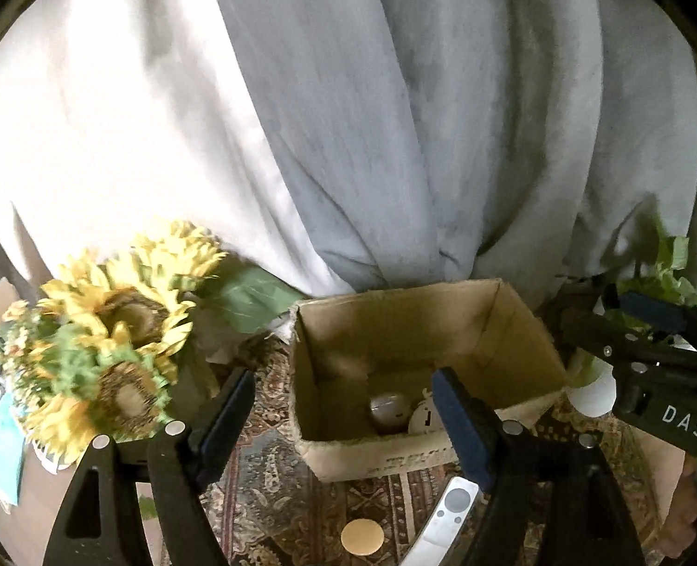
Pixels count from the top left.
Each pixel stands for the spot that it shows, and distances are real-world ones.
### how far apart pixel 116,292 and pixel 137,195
12.0 centimeters

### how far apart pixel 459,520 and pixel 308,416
20.0 centimeters

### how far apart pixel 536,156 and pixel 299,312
27.1 centimeters

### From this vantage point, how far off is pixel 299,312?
27.7 centimeters

